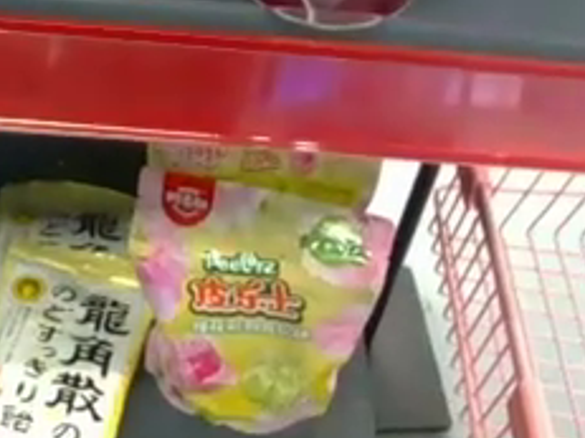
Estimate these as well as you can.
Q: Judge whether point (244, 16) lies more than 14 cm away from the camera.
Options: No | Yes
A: Yes
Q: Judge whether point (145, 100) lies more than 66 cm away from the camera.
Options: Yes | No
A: No
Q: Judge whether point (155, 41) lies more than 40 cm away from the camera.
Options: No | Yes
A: No
